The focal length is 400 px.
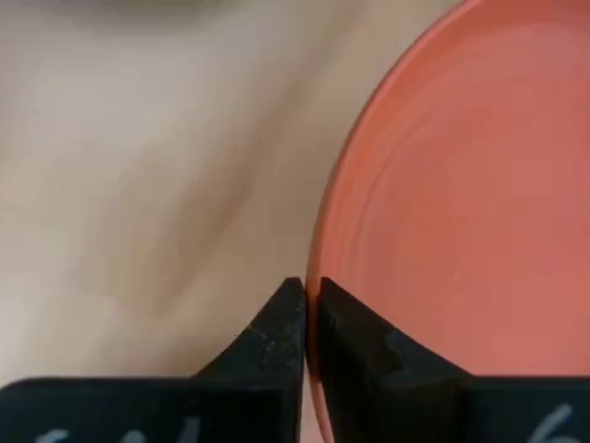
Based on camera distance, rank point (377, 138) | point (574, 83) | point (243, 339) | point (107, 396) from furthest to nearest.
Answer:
point (574, 83), point (377, 138), point (243, 339), point (107, 396)

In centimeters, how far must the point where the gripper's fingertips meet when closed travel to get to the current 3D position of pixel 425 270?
4.1

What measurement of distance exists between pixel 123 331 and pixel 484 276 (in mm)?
142

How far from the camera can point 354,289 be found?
0.120 meters

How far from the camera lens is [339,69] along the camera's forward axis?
19.2cm

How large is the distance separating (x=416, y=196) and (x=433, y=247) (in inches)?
0.70

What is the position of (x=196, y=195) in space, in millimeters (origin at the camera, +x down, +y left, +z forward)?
(-11, 43, 171)

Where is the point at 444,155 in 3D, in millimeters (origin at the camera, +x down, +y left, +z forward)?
(-21, -47, 128)

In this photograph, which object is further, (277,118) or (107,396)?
(277,118)

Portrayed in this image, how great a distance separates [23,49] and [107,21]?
0.103ft

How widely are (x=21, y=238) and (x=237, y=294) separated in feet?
0.297

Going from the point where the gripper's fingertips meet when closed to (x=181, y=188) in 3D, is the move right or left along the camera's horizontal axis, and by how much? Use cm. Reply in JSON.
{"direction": "left", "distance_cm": 5.3}

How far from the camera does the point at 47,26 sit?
0.139 metres

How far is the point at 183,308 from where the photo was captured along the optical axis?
0.175m

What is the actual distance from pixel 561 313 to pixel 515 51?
9.3 centimetres

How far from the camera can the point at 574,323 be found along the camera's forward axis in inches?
5.90

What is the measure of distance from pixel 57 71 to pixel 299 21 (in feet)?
0.339

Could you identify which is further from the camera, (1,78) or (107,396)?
(1,78)

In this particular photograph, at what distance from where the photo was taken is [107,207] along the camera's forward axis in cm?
15.6

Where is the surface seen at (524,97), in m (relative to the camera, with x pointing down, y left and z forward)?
(-0.040, -0.075, 0.134)

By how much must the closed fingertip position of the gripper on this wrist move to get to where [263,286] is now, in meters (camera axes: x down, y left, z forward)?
(0.012, 0.020, 0.079)

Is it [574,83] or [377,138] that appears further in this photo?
[574,83]

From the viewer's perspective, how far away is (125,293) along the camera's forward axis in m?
0.164

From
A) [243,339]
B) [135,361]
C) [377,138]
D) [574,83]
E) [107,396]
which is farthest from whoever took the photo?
[135,361]

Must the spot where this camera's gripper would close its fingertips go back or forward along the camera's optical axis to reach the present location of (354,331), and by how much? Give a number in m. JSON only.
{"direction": "back", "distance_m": 0.035}

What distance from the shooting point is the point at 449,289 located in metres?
0.132

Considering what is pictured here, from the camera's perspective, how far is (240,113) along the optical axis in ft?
0.571
